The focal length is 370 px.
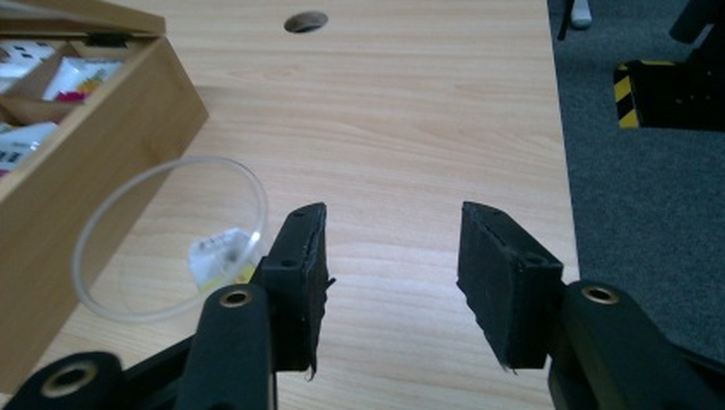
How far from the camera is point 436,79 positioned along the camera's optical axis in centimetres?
32.1

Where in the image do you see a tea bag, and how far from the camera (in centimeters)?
(212, 253), 18.2 centimeters

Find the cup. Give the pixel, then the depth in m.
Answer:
[103,296], 0.229 m

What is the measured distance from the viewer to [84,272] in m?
0.228

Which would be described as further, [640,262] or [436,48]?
[640,262]

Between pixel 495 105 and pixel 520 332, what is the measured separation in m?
0.254

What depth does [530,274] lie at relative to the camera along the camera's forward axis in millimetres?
69

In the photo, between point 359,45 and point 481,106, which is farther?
point 359,45

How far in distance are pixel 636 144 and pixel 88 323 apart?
134.2 cm

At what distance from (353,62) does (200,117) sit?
147mm

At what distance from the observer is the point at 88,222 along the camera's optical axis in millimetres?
226

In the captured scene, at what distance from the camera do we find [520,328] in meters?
0.073

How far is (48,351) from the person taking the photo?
0.690 ft

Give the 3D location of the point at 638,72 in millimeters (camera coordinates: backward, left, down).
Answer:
(-1253, -940, -450)

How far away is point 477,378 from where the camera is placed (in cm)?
17.8

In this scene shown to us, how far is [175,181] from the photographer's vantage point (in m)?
0.282

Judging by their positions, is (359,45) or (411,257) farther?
(359,45)

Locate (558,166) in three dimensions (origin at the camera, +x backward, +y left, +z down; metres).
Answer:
(-0.249, -0.132, -0.026)

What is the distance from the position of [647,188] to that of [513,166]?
100.9 centimetres
